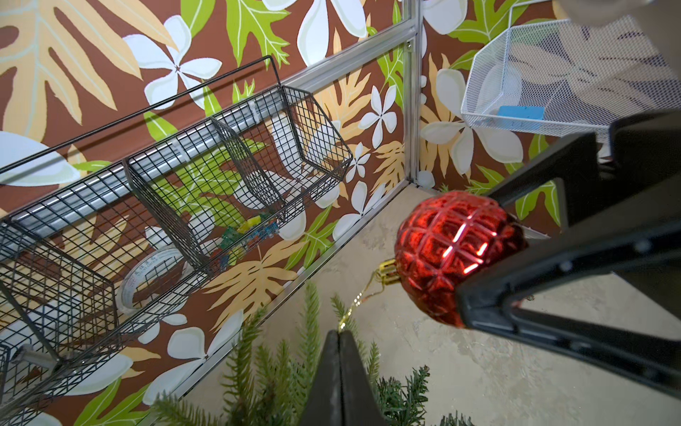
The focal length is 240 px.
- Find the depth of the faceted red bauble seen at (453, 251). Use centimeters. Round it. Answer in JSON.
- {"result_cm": 9}
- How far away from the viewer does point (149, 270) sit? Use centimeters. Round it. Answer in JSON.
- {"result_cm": 32}
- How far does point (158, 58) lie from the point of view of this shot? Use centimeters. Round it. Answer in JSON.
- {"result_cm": 29}
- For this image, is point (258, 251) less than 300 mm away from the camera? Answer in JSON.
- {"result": false}
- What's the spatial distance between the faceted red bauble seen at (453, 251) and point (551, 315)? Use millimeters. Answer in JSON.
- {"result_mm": 34}
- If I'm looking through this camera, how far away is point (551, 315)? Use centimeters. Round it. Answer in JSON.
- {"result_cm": 8}
